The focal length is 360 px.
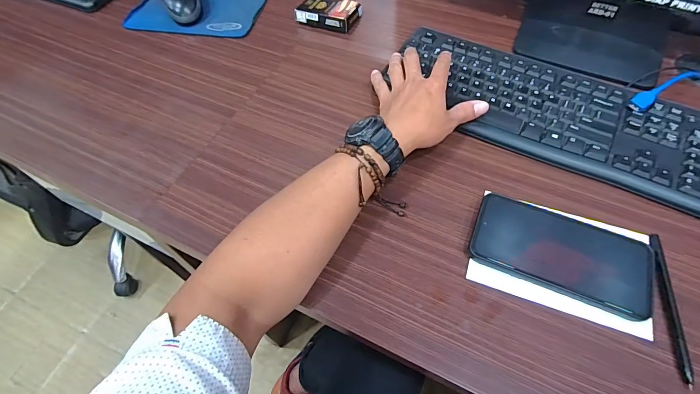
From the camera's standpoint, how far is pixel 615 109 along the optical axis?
435 millimetres

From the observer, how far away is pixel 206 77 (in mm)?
518

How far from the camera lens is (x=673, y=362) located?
30.5cm

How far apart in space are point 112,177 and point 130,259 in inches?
34.36

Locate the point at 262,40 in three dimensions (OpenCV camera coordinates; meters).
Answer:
(-0.138, -0.245, 0.562)

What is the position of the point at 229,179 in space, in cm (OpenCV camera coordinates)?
(-14.3, -2.1, 42.4)

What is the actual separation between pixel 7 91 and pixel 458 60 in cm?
65.1

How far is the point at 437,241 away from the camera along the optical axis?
1.230 ft

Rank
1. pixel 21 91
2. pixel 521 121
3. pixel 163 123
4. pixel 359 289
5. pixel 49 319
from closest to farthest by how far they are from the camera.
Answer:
1. pixel 359 289
2. pixel 521 121
3. pixel 163 123
4. pixel 21 91
5. pixel 49 319

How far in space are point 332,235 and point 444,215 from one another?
0.439ft

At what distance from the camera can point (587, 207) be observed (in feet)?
1.276

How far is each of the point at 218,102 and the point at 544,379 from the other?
1.579 ft

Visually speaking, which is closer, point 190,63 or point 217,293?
point 217,293

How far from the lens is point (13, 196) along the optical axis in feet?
2.710

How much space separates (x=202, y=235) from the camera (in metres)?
0.398

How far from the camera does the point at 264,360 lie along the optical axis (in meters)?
1.010

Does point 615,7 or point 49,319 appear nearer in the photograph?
point 615,7

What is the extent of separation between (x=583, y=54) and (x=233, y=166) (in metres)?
0.505

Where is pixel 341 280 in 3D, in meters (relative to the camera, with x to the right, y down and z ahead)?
(-0.009, 0.082, 0.354)

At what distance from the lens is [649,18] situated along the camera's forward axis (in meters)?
0.544

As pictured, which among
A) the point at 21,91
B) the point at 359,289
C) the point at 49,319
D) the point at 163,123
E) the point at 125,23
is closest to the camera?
the point at 359,289

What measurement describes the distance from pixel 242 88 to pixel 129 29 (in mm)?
266
